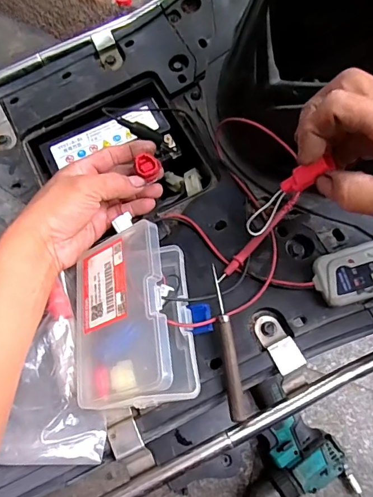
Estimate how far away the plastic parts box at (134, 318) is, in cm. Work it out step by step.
Edge pixels: (132, 225), (154, 406)
Physical span ≈ 14.7 cm
Span in the image = √((154 − 132)² + (406 − 225)²) = 182 px
Focal length ≈ 440 px
Distance from the camera = focal length × physical span ÷ span in the image = 440 × 14.7 ÷ 182 = 35.5 cm
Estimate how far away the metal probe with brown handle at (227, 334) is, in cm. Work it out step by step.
Edge pixels: (214, 264), (240, 422)
Physical span ≈ 13.7 cm
Span in the image = √((240 − 214)² + (422 − 264)²) = 160 px
Distance from the camera = focal length × physical span ÷ span in the image = 440 × 13.7 ÷ 160 = 37.7 cm
